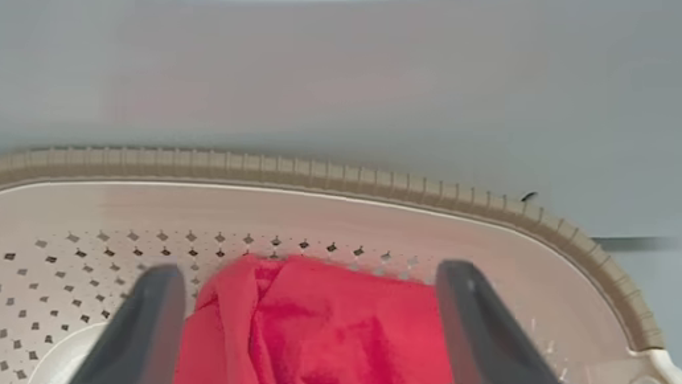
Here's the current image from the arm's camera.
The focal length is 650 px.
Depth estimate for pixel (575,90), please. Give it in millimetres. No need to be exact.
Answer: That's 202mm.
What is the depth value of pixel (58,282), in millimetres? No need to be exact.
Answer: About 255mm.
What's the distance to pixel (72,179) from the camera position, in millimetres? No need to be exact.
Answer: The camera is 206mm from pixel (72,179).
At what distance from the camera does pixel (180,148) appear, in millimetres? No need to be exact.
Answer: Pixel (180,148) sits about 212mm away.
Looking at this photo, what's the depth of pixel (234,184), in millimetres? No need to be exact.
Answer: Somewhere near 214mm.
